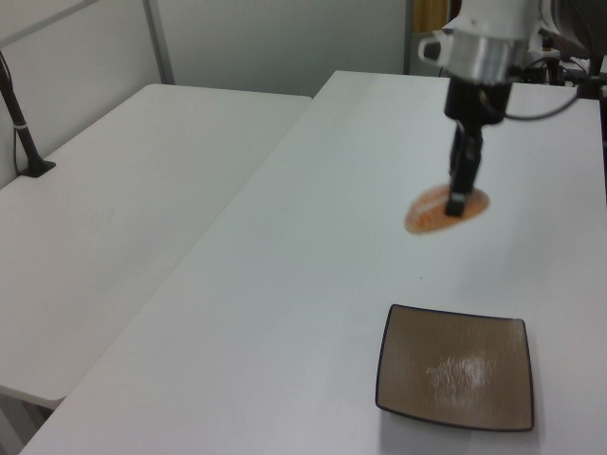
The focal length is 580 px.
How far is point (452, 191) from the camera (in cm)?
75.1
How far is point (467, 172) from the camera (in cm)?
70.7
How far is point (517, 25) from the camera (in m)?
0.644
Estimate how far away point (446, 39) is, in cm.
69.8
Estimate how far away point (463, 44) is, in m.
0.668
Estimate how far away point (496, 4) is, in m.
0.631
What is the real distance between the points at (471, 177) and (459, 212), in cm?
7.3
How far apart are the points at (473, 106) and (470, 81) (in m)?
0.030
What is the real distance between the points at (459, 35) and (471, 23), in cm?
2.1
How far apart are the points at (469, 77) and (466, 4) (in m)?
0.081
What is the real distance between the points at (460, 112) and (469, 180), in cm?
8.4
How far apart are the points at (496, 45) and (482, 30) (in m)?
0.023
